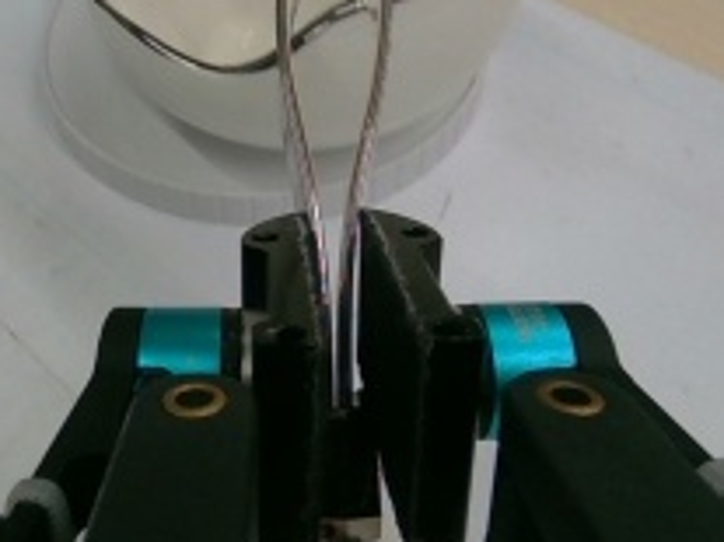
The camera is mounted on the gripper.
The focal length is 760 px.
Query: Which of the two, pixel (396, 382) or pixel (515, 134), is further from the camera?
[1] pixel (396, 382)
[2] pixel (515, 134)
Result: 2
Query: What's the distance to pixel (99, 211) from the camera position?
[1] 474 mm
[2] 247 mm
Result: 2
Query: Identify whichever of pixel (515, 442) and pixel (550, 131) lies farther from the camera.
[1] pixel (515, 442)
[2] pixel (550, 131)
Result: 2
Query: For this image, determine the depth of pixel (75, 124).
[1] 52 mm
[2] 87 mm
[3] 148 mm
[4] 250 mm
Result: 4
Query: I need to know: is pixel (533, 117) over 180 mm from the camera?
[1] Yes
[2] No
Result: 1
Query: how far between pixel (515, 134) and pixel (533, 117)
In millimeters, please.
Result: 11 mm.
